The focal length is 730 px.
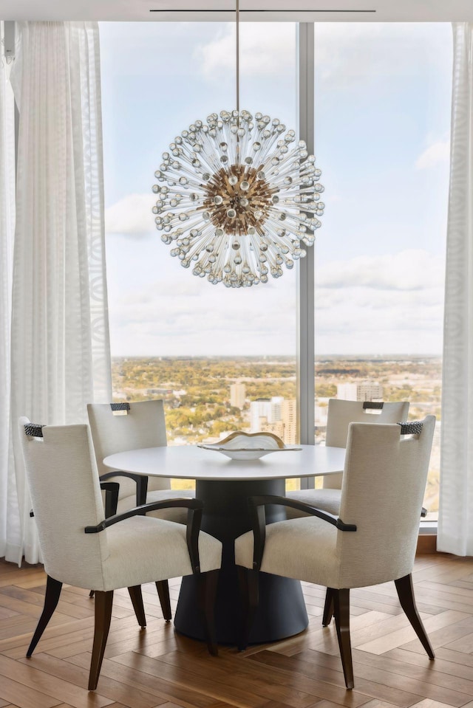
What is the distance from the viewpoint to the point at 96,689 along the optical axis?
2.54 meters

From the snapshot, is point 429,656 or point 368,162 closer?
point 429,656

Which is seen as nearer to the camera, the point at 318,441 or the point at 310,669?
the point at 310,669

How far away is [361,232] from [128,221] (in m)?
1.42

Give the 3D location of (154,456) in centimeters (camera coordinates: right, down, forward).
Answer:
(-36, 45, 320)

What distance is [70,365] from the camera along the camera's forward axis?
13.7 ft

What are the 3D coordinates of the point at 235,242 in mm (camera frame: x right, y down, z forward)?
(-5, -473, 3107)

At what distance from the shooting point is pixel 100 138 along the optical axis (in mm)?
4195

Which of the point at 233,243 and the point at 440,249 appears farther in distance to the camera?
the point at 440,249

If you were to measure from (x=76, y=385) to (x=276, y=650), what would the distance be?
6.38 ft

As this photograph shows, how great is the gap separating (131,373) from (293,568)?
215cm

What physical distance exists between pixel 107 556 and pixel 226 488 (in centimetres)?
64

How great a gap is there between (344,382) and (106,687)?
2.45m

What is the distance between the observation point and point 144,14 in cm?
405

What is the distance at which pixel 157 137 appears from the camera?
447 centimetres

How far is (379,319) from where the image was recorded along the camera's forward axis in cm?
448

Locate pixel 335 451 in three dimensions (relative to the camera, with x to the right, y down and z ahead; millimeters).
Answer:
(453, 444, 3338)

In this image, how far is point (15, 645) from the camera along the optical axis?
9.65 ft

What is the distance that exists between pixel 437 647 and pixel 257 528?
3.01 ft

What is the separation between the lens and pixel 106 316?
424cm

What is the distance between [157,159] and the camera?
446 cm
